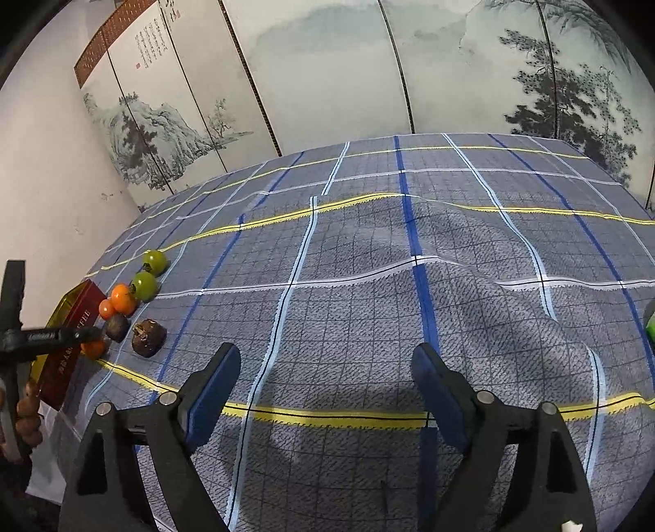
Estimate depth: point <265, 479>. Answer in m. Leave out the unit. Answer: 0.098
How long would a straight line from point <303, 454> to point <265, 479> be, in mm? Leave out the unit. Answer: 27
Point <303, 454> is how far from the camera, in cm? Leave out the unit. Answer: 10.5
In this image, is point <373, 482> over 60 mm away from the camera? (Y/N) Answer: Y
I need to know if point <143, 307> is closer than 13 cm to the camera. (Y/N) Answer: N
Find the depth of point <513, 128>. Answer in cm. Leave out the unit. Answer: 50.1
